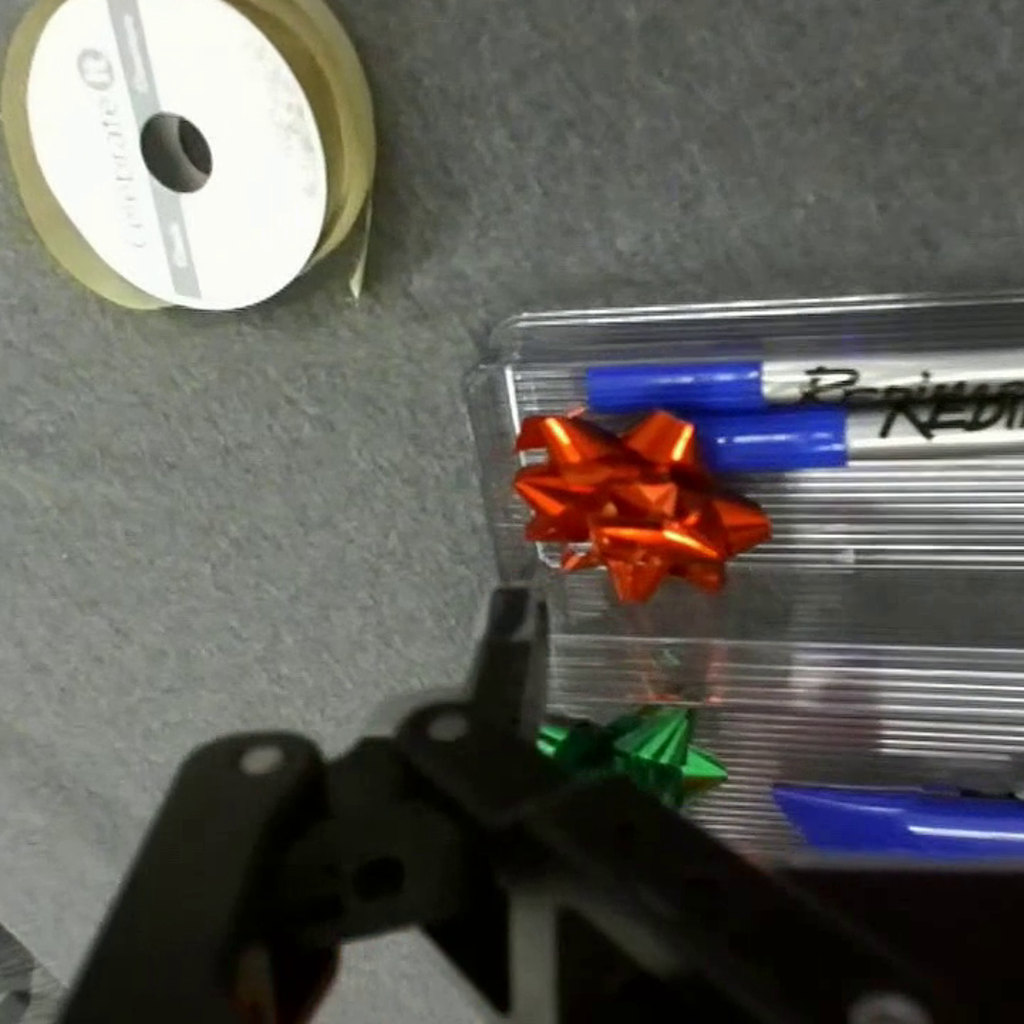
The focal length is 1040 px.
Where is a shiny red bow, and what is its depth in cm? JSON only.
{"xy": [644, 505], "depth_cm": 25.9}
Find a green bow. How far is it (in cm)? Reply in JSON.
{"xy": [653, 753], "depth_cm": 27.7}
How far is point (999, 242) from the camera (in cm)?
24.5
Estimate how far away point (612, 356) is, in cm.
27.7
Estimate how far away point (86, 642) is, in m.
0.38
